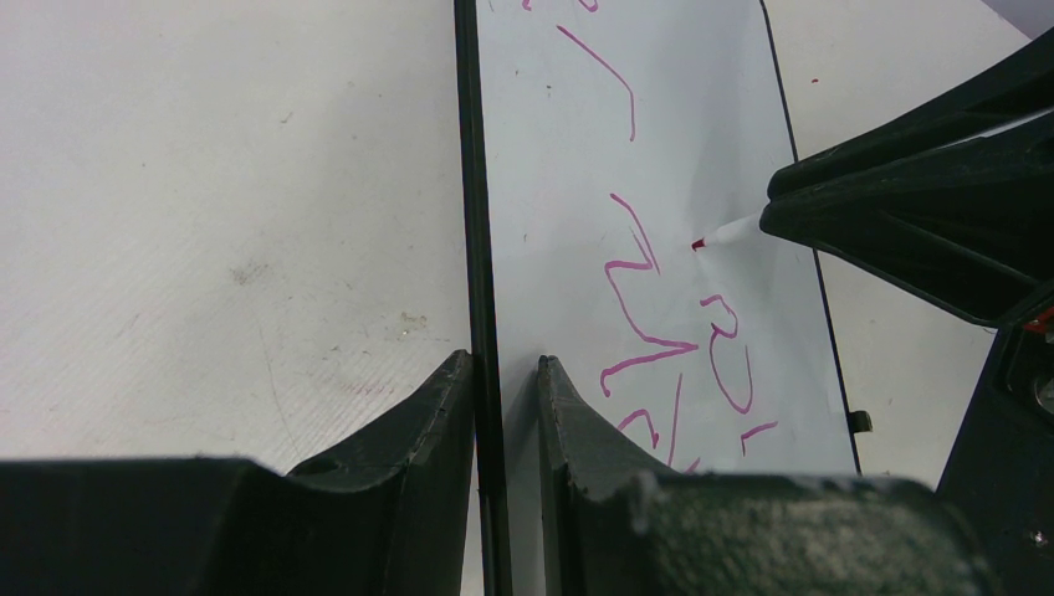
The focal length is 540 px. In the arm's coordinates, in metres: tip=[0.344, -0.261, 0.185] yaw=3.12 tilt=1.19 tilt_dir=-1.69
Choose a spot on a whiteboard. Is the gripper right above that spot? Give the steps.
Whiteboard: at (638, 139)
Where the gripper would land: (505, 365)
Offset right in the image ≈ 0.056 m
Offset up in the image ≈ 0.097 m
Image right, in the arm's axes = (cos(yaw), sin(yaw)) = (cos(3.12), sin(3.12)) = (-1.000, 0.022)
Image up, in the arm's axes = (-sin(yaw), cos(yaw)) = (-0.022, -1.000)
Move = offset right × image right + offset up × image up = 0.056 × (-1.000, 0.022) + 0.097 × (-0.022, -1.000) = (-0.058, -0.096) m
Target = tip + move = (0.344, -0.261) + (-0.058, -0.096) = (0.286, -0.357) m
Length of the move = √((-0.058)² + (-0.096)²) = 0.112 m
Lined up (within 0.02 m)? 0.112 ≥ 0.02, so no
